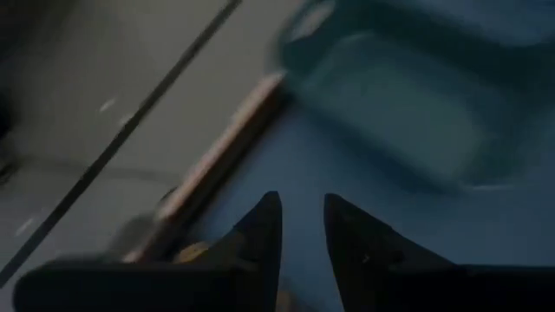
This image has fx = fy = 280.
Distance of point (281, 14) from the lens?
(a) 2.20 m
(b) 1.47 m
(c) 0.98 m

(b) 1.47 m

Point (338, 41) and point (248, 225): distance?
(a) 0.50 m
(b) 0.28 m

(b) 0.28 m

Of point (338, 41) and point (47, 243), which one is farther from the camera?
(a) point (338, 41)
(b) point (47, 243)

(b) point (47, 243)

Tell me how much more distant point (180, 46) is than point (248, 225).
(a) 1.48 m
(b) 0.70 m

(a) 1.48 m

How far is point (43, 216) from where the picture was taken?
(a) 1.41 m
(b) 2.50 m

(a) 1.41 m

Estimate how far from the lens point (165, 143) is.
(a) 1.38 m
(b) 0.91 m
(c) 2.09 m

(a) 1.38 m

